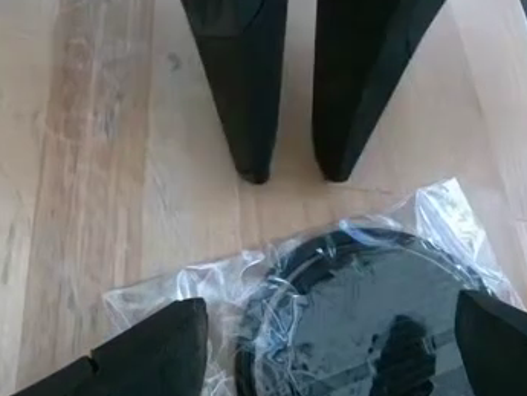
**Question:** Lateral offset, tool tip to the black round puff @ (347, 331)? [mm]
**Answer:** right 6 mm

**Question:** wrist cam: the black round puff @ (347, 331) above or below the jaws' center line, how far
[mm]
**Answer:** down 13 mm

**Question:** What advance is still needed to bring the fingertips level with the black round puff @ (347, 331)? [mm]
**Answer:** 11 mm

